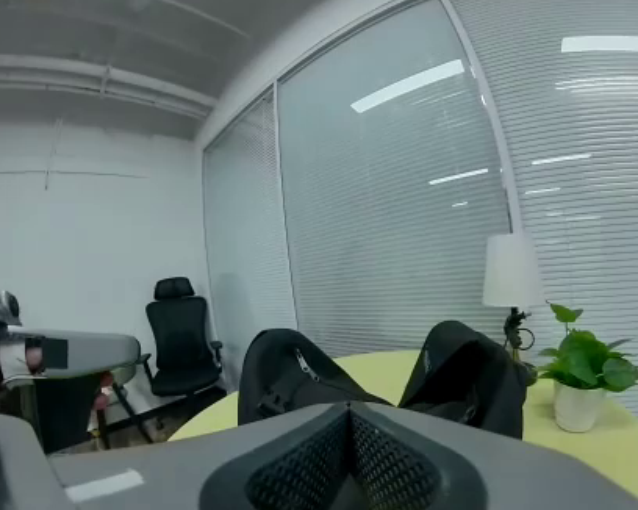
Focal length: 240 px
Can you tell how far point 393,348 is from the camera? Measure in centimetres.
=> 91.6 centimetres
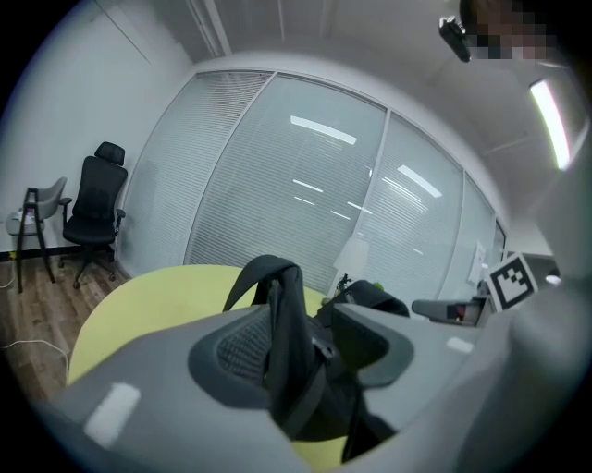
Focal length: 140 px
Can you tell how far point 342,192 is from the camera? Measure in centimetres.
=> 88.9 centimetres
